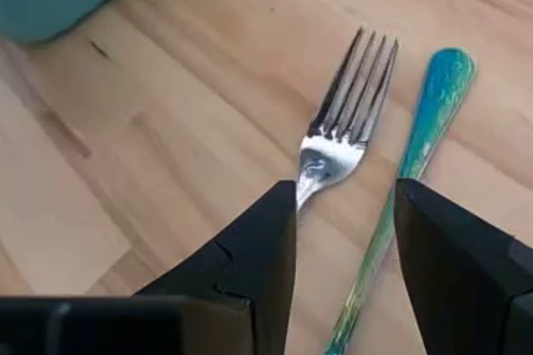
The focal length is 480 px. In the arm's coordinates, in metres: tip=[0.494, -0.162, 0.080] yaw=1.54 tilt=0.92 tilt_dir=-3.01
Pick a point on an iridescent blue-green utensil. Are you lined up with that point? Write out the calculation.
Iridescent blue-green utensil: at (451, 68)
Going straight down, the gripper lands at: (379, 274)
Offset right in the picture ≈ 0.037 m
Offset up in the picture ≈ 0.084 m
Picture right, in the arm's axes = (cos(yaw), sin(yaw)) = (cos(1.54), sin(1.54)) = (0.031, 1.000)
Picture up, in the arm's axes = (-sin(yaw), cos(yaw)) = (-1.000, 0.031)
Move = offset right × picture right + offset up × picture up = 0.037 × (0.031, 1.000) + 0.084 × (-1.000, 0.031) = (-0.083, 0.040) m
New position = tip + move = (0.494, -0.162) + (-0.083, 0.040) = (0.411, -0.122) m
Distance to move = √((-0.083)² + 0.040²) = 0.092 m
Lined up (within 0.02 m)? 0.092 ≥ 0.02, so no
